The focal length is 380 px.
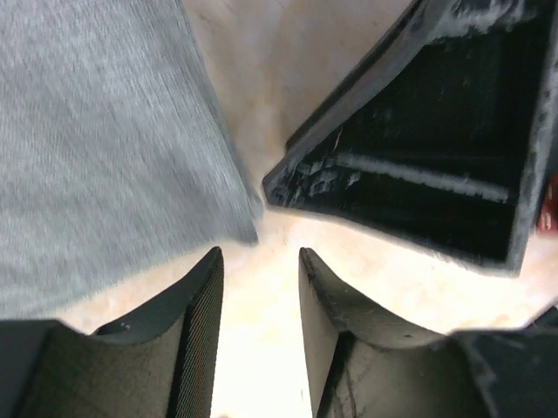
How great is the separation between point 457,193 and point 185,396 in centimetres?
8.2

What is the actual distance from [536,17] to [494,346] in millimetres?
65

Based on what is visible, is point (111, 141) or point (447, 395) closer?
point (447, 395)

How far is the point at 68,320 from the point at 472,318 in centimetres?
23.4

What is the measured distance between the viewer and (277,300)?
0.191 meters

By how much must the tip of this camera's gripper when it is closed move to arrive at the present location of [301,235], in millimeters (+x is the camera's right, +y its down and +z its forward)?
(17, -7, 30)

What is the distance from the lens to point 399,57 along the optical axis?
0.084 metres

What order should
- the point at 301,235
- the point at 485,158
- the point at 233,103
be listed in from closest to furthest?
the point at 485,158, the point at 233,103, the point at 301,235

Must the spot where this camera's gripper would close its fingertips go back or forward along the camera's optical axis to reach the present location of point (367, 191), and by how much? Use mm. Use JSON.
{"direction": "back", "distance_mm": 32}

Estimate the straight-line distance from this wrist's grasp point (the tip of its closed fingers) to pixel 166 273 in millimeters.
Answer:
47

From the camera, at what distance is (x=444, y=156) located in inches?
3.93

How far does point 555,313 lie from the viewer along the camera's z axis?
0.267 meters

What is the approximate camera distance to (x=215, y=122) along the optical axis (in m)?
0.143

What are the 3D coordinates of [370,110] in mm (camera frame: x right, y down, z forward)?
(24, -26, 102)

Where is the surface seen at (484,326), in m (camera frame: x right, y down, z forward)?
(0.135, 0.077, 0.252)

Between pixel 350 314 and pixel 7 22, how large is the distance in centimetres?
13.1

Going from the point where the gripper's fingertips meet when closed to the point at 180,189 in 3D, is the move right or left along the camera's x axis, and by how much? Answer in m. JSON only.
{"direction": "left", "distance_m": 0.033}

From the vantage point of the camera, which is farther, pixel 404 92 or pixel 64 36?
pixel 64 36

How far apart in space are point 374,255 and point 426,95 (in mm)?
119

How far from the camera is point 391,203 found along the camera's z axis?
11.5 cm

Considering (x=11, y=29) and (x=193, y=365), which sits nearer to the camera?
(x=193, y=365)

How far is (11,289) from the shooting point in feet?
0.481

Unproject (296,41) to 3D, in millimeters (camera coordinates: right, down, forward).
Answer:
(7, -63, 141)

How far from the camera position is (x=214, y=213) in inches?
6.23

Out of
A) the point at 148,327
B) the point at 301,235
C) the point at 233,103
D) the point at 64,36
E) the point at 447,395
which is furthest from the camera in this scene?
the point at 301,235

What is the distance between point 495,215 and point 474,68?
0.117ft

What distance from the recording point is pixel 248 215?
16.4 centimetres
